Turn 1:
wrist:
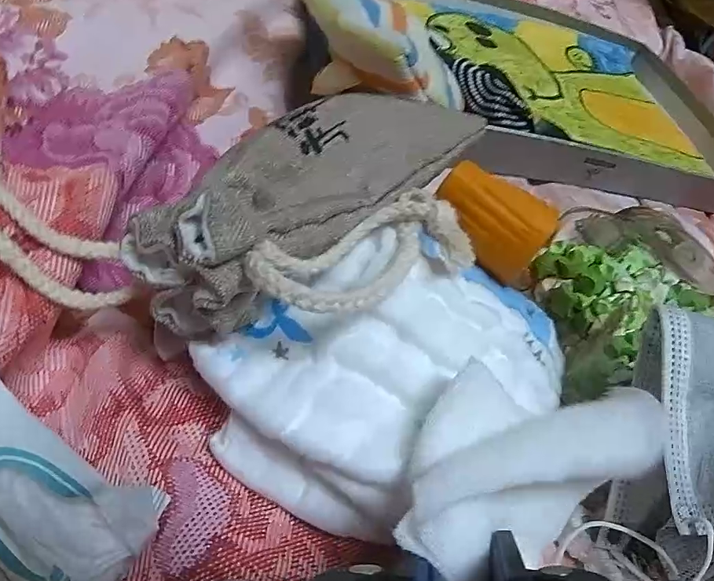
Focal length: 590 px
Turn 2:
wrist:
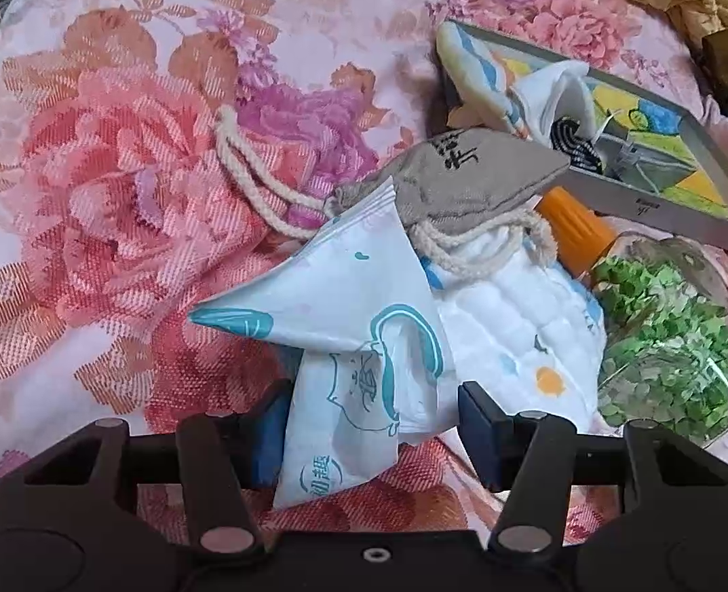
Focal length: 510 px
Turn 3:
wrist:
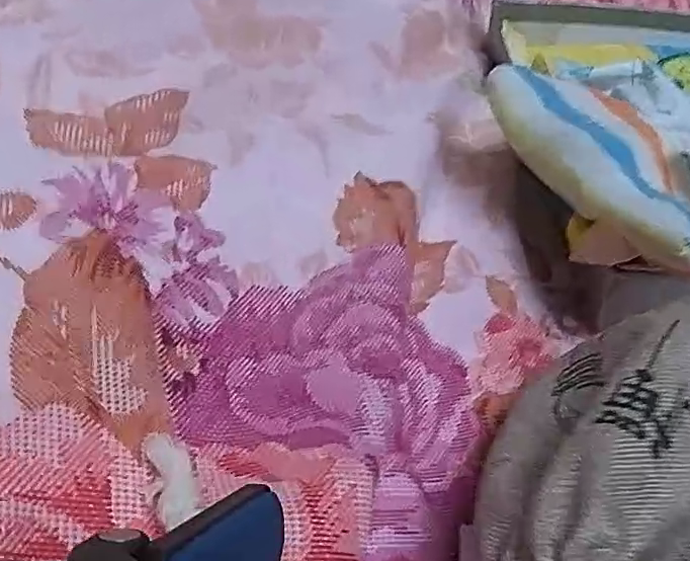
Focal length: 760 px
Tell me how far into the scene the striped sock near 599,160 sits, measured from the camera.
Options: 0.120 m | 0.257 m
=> 0.257 m
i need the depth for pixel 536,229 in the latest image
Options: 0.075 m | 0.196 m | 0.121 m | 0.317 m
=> 0.317 m
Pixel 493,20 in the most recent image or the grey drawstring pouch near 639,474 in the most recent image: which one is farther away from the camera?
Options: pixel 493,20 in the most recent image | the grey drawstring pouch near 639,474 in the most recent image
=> pixel 493,20 in the most recent image
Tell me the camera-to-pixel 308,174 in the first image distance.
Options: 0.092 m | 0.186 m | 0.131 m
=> 0.186 m
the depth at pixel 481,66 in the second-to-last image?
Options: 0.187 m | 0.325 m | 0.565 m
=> 0.325 m
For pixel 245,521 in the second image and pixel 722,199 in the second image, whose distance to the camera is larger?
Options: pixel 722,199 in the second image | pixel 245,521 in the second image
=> pixel 722,199 in the second image
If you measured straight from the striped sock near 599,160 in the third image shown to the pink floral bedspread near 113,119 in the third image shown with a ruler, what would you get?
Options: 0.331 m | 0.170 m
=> 0.170 m
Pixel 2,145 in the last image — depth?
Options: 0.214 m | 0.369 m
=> 0.214 m
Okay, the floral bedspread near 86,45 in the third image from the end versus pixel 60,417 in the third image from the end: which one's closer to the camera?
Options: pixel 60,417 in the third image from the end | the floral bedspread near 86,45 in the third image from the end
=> pixel 60,417 in the third image from the end
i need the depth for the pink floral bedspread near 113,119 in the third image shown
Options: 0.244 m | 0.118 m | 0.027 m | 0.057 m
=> 0.244 m
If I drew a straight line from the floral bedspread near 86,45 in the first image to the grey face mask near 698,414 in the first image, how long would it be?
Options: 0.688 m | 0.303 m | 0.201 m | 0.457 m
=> 0.303 m
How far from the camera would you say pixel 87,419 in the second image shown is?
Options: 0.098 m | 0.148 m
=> 0.148 m
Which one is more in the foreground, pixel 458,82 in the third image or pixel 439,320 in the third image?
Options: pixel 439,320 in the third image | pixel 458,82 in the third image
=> pixel 439,320 in the third image
